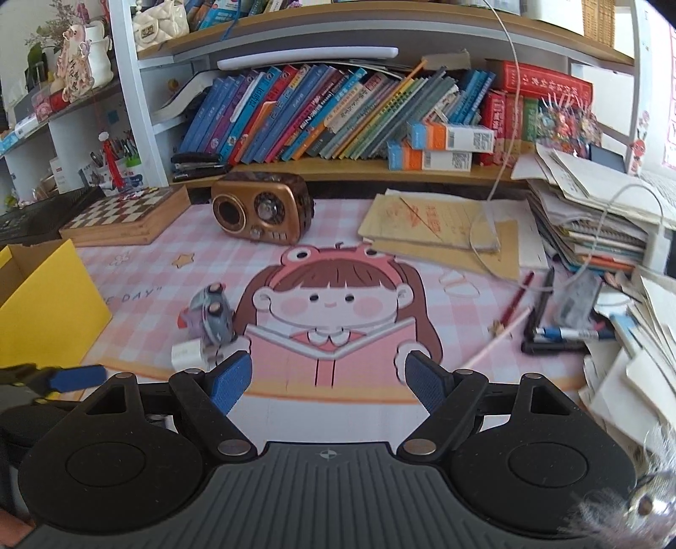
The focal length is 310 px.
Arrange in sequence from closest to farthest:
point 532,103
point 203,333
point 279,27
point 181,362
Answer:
point 181,362
point 203,333
point 279,27
point 532,103

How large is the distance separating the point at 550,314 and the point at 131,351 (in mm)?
443

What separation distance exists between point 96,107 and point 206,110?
0.55m

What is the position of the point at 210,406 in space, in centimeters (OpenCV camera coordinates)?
(-2.9, 3.1, 7.1)

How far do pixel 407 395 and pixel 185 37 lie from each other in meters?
0.61

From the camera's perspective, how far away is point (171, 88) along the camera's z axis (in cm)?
56.7

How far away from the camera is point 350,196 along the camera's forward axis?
21.50 inches

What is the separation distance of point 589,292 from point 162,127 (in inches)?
29.89

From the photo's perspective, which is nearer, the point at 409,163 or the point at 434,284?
the point at 434,284

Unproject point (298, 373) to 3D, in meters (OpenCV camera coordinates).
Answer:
(-0.023, 0.078, 0.260)

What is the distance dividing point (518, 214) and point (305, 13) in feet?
1.47

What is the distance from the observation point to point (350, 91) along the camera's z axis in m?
0.48

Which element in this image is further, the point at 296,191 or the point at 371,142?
the point at 371,142

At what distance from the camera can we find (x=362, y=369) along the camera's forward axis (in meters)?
0.26

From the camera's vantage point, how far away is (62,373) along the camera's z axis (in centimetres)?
16.6

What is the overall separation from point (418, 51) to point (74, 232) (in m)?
0.77

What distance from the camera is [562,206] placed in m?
0.31

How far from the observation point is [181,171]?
1.898 feet

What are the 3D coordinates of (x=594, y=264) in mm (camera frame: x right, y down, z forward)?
(340, -21, 291)

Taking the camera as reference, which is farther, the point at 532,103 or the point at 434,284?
the point at 532,103

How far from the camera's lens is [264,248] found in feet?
1.37

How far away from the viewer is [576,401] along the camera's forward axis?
0.633 feet

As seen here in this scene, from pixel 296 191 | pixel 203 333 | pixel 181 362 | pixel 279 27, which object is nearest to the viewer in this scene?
pixel 181 362
